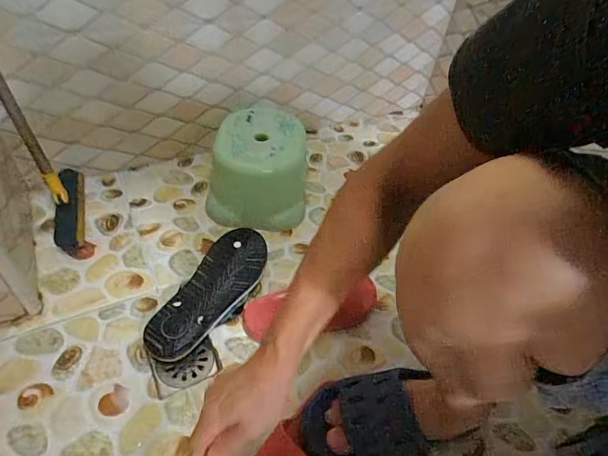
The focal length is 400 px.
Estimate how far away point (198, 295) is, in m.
0.650
